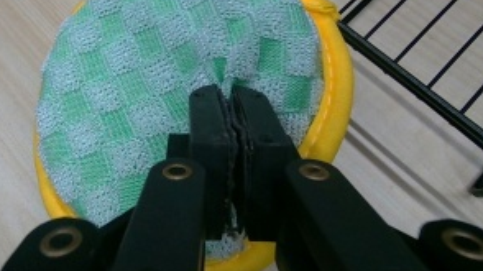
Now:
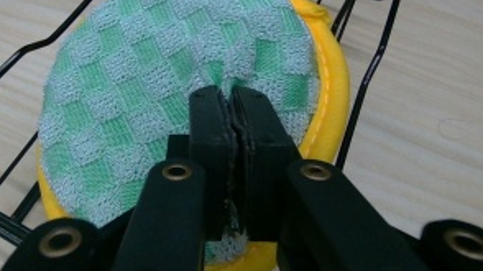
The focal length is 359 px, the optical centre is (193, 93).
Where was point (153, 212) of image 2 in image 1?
on the gripper
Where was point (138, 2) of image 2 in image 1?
moved
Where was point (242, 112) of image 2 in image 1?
on the gripper
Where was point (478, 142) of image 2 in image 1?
out of view
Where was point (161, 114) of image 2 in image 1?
moved
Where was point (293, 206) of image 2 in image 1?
on the gripper
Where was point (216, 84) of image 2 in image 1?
moved
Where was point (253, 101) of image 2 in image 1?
on the gripper
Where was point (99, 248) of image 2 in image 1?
on the gripper
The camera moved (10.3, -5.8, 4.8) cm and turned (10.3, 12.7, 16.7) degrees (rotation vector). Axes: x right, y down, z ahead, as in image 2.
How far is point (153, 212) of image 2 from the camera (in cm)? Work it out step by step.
In image 1: it moves with the camera, so can't triangulate
Depth ≈ 5.9 cm
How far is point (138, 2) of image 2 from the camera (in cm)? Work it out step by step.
In image 1: it moved, so can't triangulate
Depth ≈ 12.8 cm
